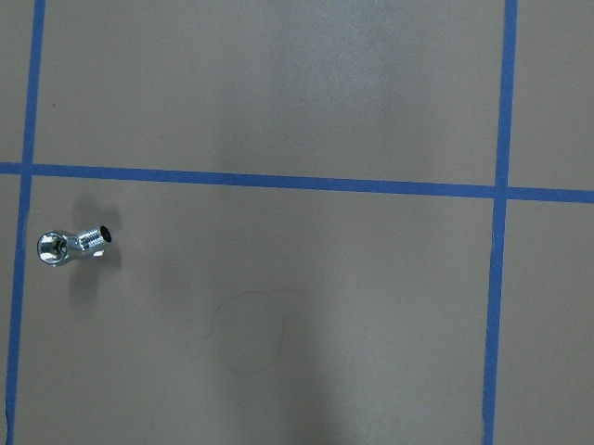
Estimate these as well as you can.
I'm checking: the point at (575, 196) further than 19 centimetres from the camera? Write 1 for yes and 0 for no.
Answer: 1
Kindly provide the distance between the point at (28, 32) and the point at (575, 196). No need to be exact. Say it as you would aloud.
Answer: Forty-nine centimetres
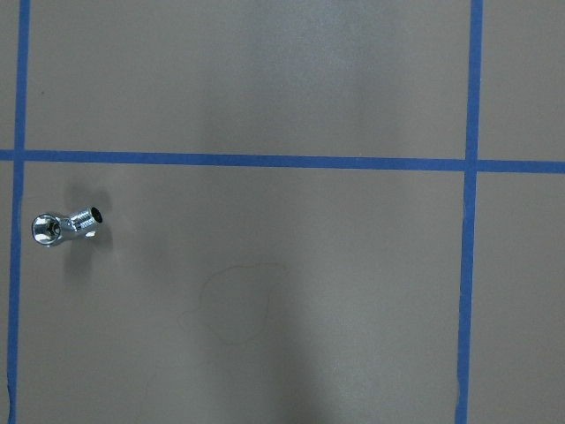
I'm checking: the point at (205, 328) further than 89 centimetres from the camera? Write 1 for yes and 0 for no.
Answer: 0
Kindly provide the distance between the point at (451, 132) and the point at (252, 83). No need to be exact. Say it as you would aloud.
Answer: Eighteen centimetres
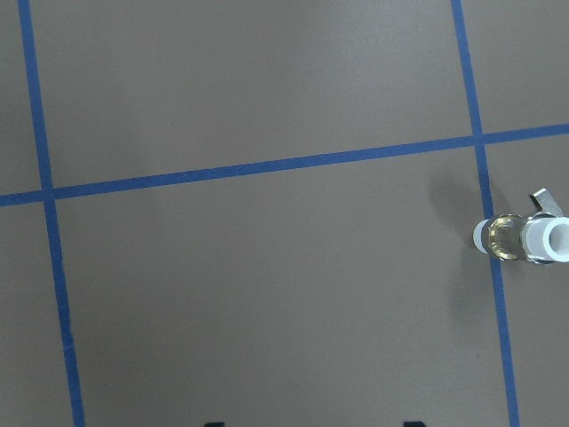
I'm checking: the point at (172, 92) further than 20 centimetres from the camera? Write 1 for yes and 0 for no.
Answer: 1
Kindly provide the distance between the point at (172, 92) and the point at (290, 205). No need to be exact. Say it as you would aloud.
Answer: Fifteen centimetres
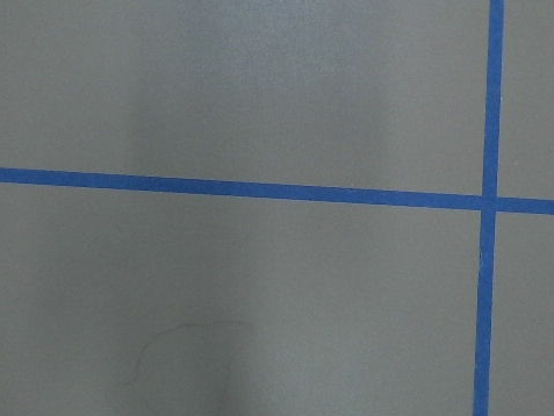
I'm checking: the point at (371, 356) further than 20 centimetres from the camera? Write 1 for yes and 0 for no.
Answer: 1
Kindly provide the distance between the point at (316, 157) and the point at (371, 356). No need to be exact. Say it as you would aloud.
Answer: Fourteen centimetres
